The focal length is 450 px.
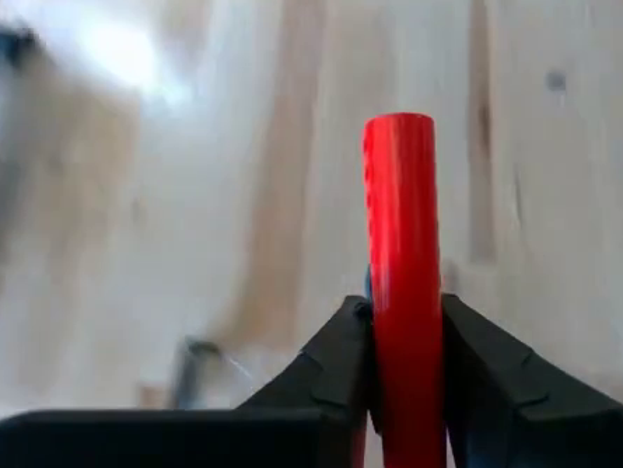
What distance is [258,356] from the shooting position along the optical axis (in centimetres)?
20.7

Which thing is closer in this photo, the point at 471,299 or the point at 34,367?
the point at 471,299

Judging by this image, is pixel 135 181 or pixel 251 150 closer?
pixel 251 150

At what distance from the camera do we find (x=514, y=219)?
0.566 feet

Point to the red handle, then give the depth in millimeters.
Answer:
(402, 351), 79 millimeters

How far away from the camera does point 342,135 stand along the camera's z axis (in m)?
0.225

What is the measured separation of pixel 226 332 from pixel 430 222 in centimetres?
15.8

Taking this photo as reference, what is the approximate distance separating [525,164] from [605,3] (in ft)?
0.270

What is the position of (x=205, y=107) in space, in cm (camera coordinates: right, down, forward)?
(-6.2, -7.5, 27.8)

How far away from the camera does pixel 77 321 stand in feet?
0.880

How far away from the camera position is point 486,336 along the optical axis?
0.078 meters

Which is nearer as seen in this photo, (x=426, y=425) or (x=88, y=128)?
(x=426, y=425)

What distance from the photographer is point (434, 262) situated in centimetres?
8.1

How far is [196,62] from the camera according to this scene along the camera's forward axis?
296 mm

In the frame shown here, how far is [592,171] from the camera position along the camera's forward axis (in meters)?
0.164

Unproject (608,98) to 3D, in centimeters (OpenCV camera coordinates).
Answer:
(12.0, -5.5, 17.0)

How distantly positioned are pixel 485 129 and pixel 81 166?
0.837 ft

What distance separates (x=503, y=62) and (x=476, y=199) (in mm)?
68
